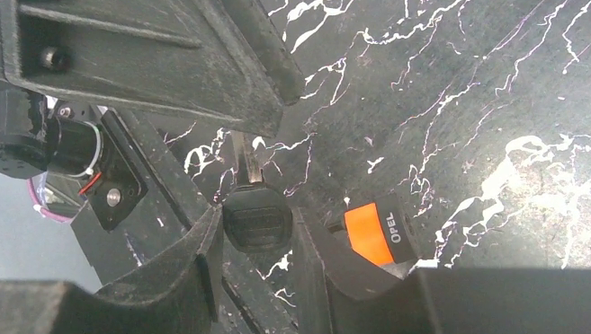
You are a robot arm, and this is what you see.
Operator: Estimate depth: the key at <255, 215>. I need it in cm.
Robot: 14.5 cm
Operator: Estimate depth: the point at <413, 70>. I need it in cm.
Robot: 30.3 cm
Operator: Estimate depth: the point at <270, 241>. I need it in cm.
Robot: 14.9 cm
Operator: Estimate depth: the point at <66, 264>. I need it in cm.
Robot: 43.2 cm
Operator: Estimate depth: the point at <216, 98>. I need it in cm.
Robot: 12.4 cm
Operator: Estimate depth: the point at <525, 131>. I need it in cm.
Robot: 26.5 cm
